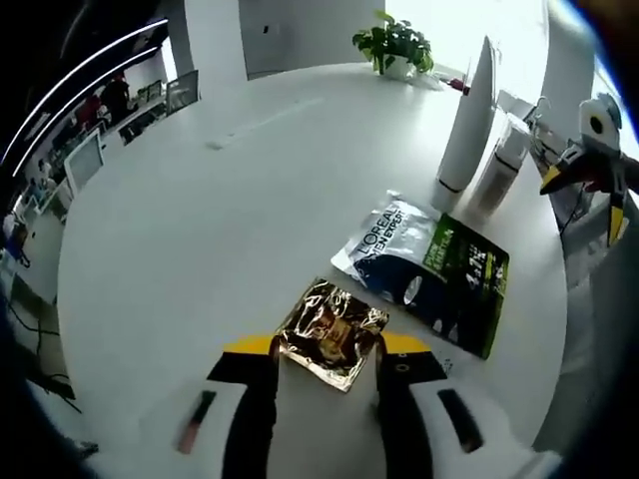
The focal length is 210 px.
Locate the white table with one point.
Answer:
[180, 230]

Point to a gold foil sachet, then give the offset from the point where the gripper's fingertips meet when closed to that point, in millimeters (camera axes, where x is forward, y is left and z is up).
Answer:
[330, 331], offset (3, -7, -10)

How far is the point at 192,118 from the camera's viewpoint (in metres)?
0.452

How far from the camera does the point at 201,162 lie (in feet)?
0.902

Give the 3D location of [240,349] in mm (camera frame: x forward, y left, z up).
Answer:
(85, 40, -53)

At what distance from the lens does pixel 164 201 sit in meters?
0.226

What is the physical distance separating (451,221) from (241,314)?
0.210 metres

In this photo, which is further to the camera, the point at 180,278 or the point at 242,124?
the point at 242,124

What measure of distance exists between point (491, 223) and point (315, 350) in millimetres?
233

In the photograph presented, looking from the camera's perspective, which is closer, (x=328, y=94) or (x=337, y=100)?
(x=337, y=100)

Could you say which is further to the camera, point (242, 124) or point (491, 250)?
point (242, 124)

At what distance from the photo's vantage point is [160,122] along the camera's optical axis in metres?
0.528

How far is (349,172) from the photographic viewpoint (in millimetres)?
238

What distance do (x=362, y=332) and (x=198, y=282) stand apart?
139 millimetres

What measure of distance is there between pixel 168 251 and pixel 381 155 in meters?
0.286

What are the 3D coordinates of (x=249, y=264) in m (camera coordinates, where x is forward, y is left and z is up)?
(0.167, 0.062, -0.021)

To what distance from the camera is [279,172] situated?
0.242 metres

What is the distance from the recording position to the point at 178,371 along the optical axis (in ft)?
0.360

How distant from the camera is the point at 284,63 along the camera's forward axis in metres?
2.124
